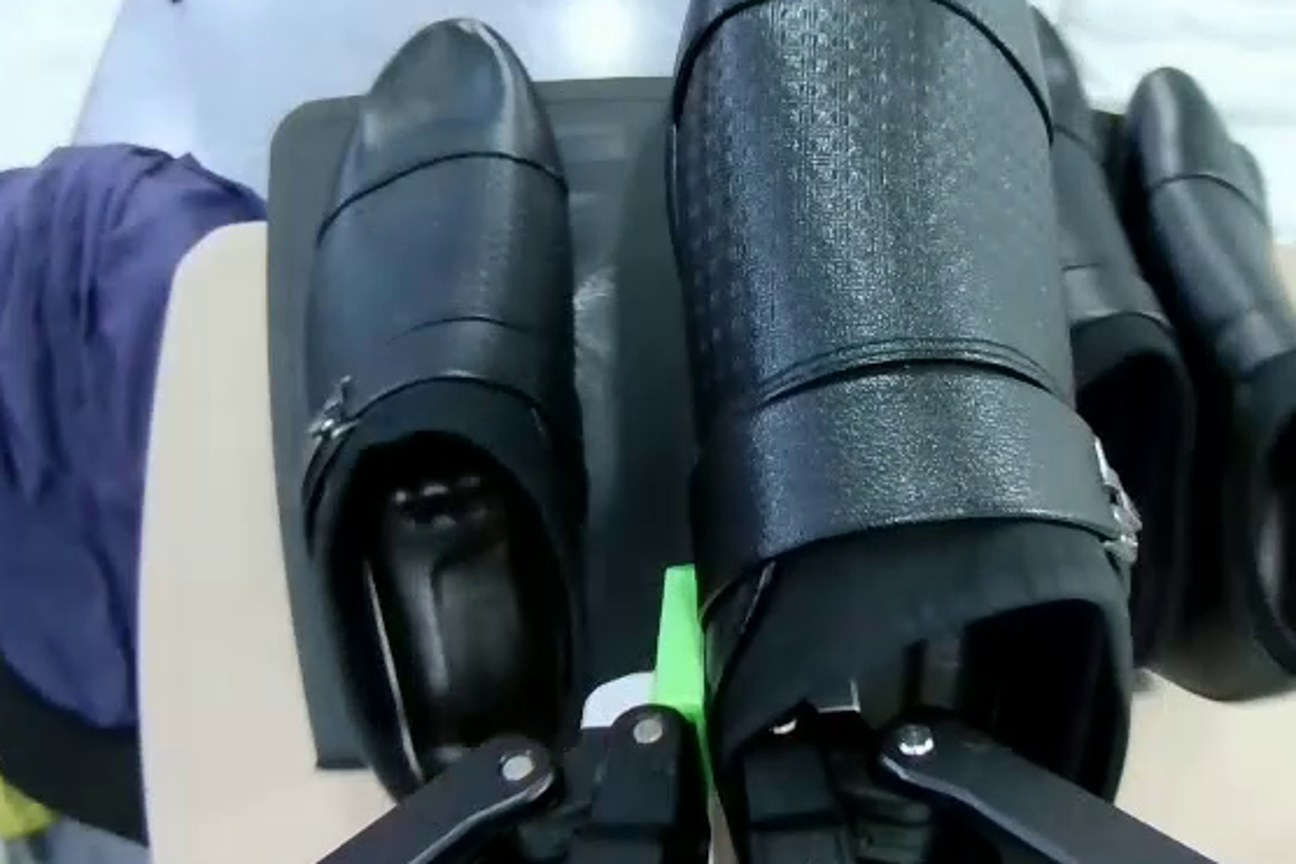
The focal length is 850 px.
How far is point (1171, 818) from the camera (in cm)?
36.6
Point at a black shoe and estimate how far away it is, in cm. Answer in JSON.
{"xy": [446, 466], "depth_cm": 21.2}
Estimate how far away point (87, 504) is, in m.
0.606
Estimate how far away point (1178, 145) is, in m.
0.315
